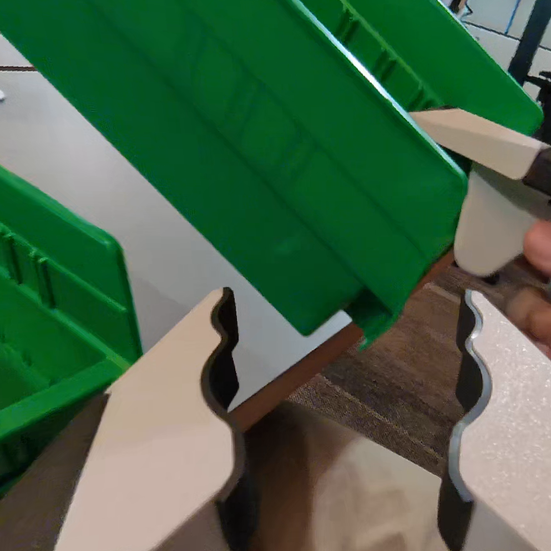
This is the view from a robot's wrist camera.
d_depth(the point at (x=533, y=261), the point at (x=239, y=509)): 0.10 m
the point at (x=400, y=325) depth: 1.54 m
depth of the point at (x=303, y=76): 0.13 m
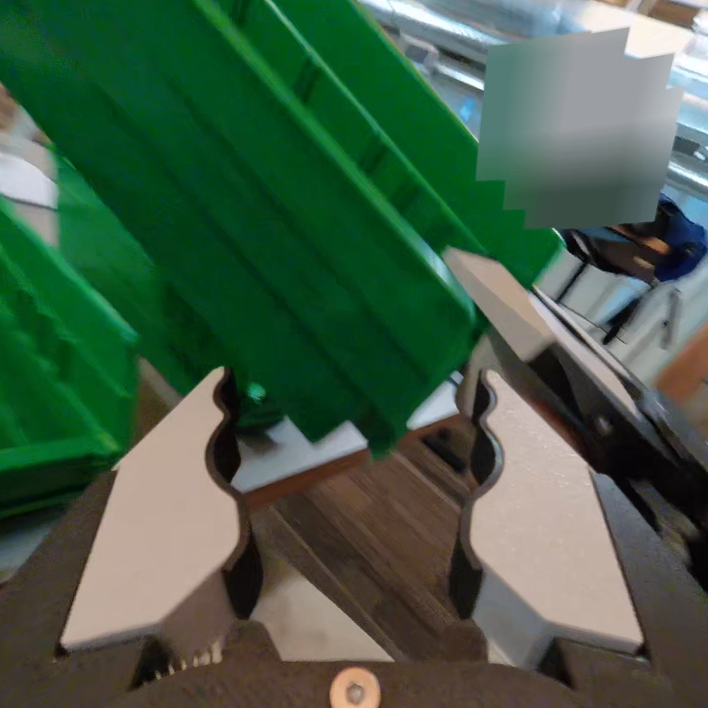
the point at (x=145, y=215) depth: 0.18 m
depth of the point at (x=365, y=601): 1.09 m
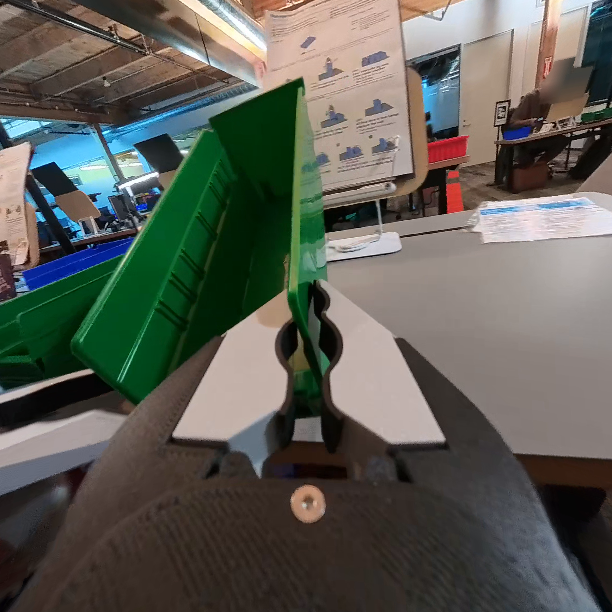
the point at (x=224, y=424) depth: 0.07 m
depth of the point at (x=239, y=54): 4.85 m
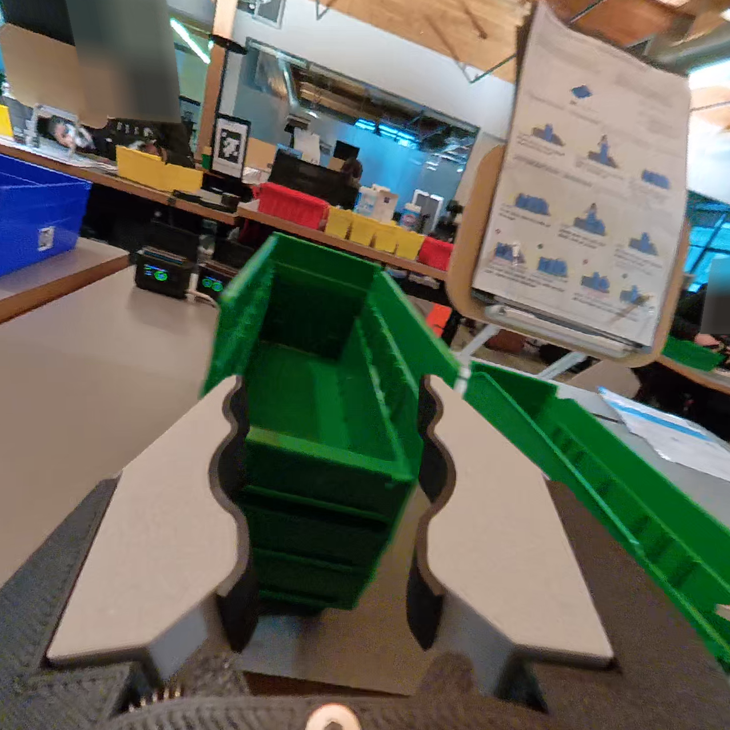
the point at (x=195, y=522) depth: 0.08 m
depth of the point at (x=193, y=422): 0.11 m
